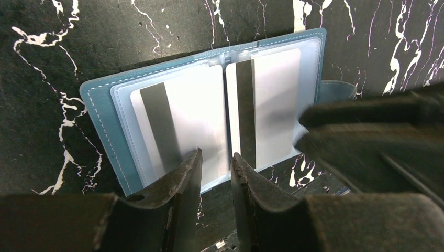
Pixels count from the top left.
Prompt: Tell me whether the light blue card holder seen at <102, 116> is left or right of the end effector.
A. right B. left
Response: B.

